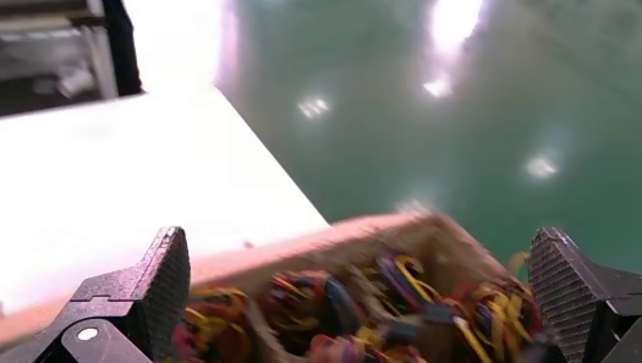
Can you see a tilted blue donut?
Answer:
no
Is the camera more than 30 inches away from the spot at x=444, y=357?
Answer:
no
How far off is the spot at x=251, y=159 from the white desk at x=82, y=197?
Answer:
roughly 11.2 inches
Please verify whether the lens is less than 8 inches from the box at x=351, y=341.
Answer:
no
